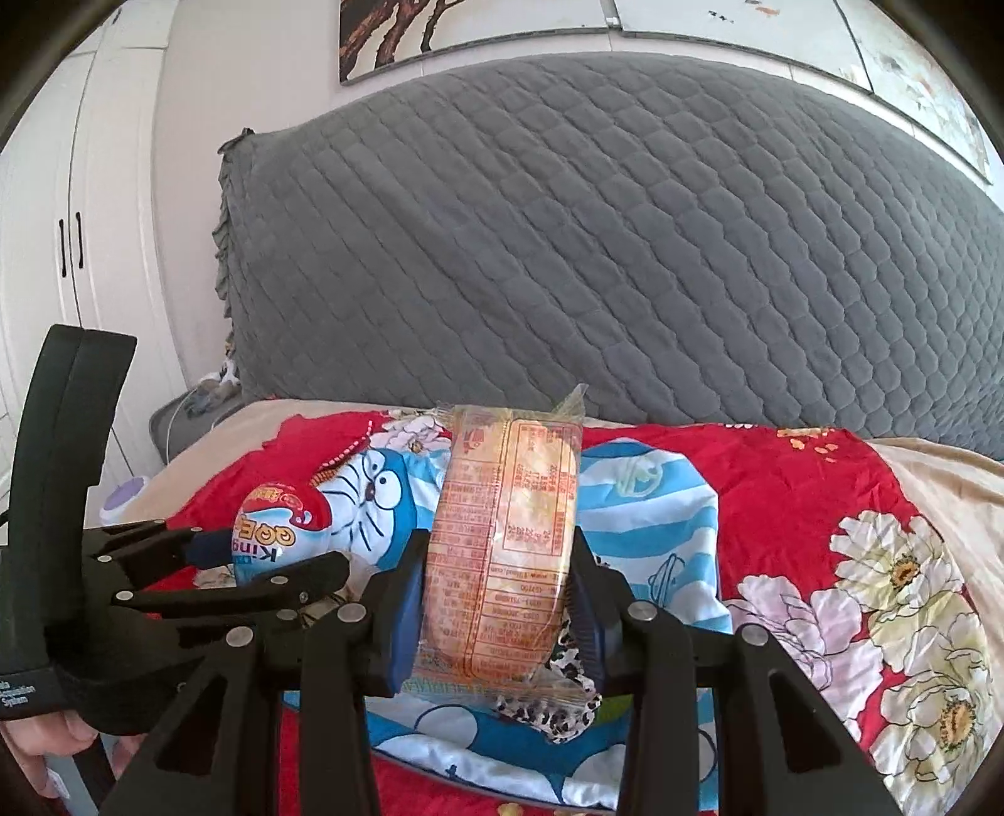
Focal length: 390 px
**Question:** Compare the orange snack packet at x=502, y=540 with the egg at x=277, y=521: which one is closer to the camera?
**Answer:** The orange snack packet.

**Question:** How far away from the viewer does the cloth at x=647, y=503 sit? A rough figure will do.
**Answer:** 10 inches.

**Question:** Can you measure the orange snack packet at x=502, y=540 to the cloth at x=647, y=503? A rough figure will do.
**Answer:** 7 inches.

